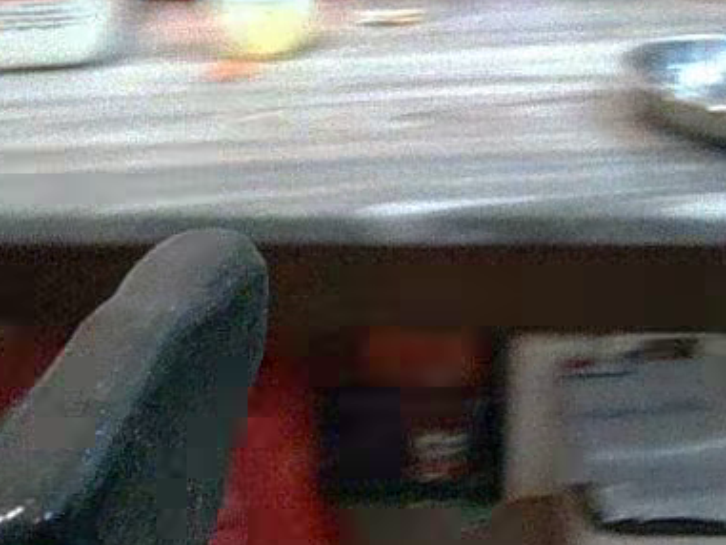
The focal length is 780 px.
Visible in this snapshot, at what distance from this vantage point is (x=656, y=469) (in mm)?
793

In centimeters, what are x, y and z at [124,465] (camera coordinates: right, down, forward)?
(-1.9, 1.5, 6.5)

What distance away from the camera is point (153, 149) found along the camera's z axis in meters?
0.42

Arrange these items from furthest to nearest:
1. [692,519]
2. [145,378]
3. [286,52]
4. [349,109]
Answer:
[692,519], [286,52], [349,109], [145,378]

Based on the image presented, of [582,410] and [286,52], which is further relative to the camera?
[582,410]

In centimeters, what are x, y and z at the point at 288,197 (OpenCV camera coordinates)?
(-3.3, -3.5, 36.6)

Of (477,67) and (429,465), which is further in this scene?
(429,465)

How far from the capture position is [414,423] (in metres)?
1.04

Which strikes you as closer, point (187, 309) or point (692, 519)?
point (187, 309)

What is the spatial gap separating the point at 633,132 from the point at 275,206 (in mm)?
202

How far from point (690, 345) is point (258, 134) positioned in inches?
26.84

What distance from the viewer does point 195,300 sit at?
0.08m

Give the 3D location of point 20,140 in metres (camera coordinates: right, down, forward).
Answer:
(-0.183, -0.072, 0.441)

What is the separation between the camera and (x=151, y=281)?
0.09m

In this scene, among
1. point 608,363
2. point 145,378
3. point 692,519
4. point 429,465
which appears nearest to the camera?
point 145,378

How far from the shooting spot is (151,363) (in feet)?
0.23

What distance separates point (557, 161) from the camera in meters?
0.38

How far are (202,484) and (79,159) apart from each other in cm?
36.2

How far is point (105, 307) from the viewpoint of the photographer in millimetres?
81

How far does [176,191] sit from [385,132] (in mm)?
119

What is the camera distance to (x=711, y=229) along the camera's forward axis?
0.34m

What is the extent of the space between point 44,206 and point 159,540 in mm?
324

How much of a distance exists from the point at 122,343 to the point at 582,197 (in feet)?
1.00
